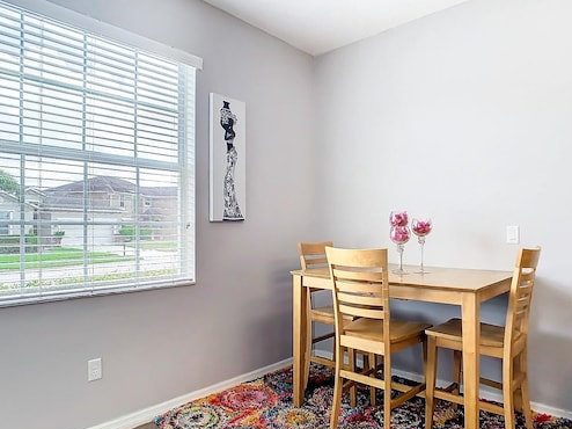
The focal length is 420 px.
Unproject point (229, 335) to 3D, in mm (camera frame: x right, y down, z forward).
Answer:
(-401, 876, 3025)

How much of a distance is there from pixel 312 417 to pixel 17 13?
2.65 meters

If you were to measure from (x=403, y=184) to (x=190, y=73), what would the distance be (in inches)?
67.0

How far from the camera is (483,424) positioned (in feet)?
7.48

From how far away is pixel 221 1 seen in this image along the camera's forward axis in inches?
116

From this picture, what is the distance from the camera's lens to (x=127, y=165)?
2587 mm

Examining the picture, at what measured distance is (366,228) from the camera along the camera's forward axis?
3.38 m

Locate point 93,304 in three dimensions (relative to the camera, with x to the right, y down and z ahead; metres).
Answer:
(-1.06, 0.50, 2.37)

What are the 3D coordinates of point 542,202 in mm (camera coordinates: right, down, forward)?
(1563, -74, 2454)

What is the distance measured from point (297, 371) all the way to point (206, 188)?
1.37m

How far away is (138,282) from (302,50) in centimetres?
237

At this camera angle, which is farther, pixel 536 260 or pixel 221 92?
pixel 221 92

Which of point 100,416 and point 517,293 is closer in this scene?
point 517,293

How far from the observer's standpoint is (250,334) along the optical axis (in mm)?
3163

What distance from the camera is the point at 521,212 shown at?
2532 mm

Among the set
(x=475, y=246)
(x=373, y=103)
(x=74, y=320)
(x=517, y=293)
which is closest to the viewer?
(x=517, y=293)

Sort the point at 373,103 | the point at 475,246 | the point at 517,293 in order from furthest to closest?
the point at 373,103, the point at 475,246, the point at 517,293

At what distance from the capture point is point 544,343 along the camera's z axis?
2.43 m

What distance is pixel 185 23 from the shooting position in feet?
9.40

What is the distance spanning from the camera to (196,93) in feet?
9.51

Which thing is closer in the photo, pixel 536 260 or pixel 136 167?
pixel 536 260

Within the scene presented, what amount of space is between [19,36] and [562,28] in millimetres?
2956

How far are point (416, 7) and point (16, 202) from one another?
2.73 m
